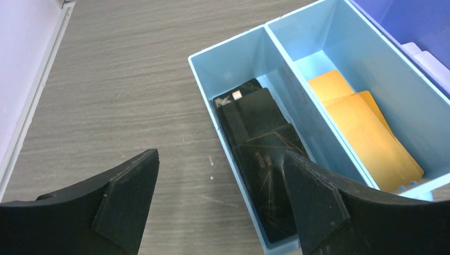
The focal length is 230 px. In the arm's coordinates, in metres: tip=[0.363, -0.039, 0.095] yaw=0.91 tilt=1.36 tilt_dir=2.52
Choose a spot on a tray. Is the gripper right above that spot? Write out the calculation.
Tray: pixel (233, 44)
Spot straight below the gripper: (236, 185)
Gap right in the image ≈ 0.011 m
Gap up in the image ≈ 0.108 m
Image right, in the arm's axes = (cos(yaw), sin(yaw)) = (cos(0.91), sin(0.91)) = (0.614, 0.790)
Image up, in the arm's axes = (-sin(yaw), cos(yaw)) = (-0.790, 0.614)
Move = gap right × image right + gap up × image up = 0.011 × (0.614, 0.790) + 0.108 × (-0.790, 0.614) = (-0.079, 0.075) m
Target = tip + move = (0.363, -0.039) + (-0.079, 0.075) = (0.284, 0.036) m
Distance to move = √((-0.079)² + 0.075²) = 0.109 m
Lined up (within 0.02 m)? 0.109 ≥ 0.02, so no
